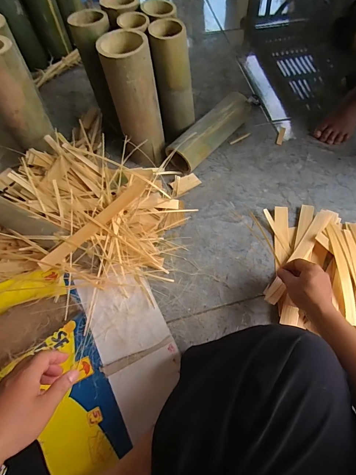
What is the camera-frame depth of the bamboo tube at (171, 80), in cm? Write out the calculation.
Edges: (164, 17), (183, 132)
Real size across the view ≈ 27.7 cm
Apparent size = sqrt((183 - 164)^2 + (132 - 17)^2) = 117 px
Focal length ≈ 280 px
Distance = focal length * real size / apparent size = 280 * 27.7 / 117 = 66.3 cm
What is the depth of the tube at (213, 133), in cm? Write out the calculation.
Edges: (171, 167), (246, 97)
Real size across the view ≈ 27.8 cm
Apparent size = sqrt((246 - 171)^2 + (167 - 97)^2) = 103 px
Distance = focal length * real size / apparent size = 280 * 27.8 / 103 = 75.6 cm
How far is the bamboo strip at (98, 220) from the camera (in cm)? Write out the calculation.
Edges: (44, 268), (145, 180)
Real size across the view ≈ 28.1 cm
Apparent size = sqrt((145 - 44)^2 + (268 - 180)^2) = 134 px
Distance = focal length * real size / apparent size = 280 * 28.1 / 134 = 58.7 cm
